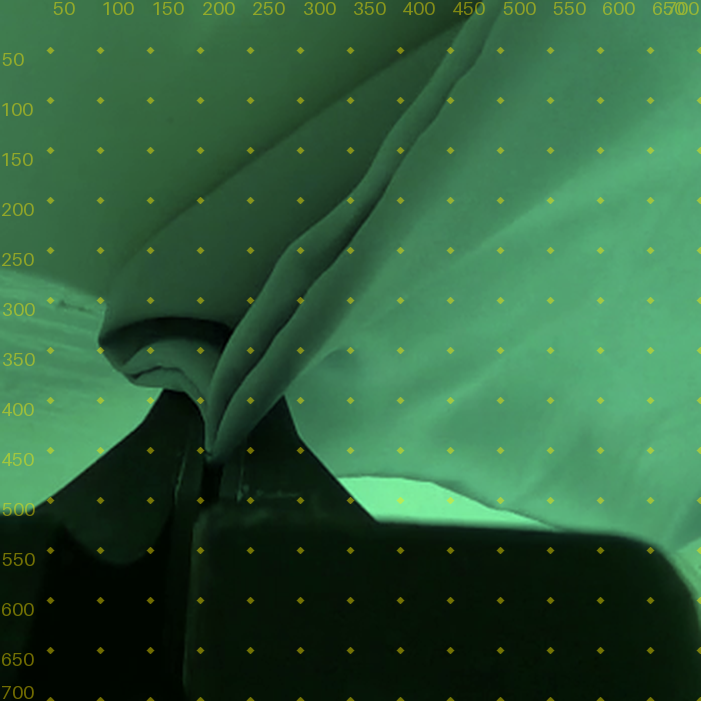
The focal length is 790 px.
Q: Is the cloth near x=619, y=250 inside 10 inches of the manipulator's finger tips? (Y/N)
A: Y
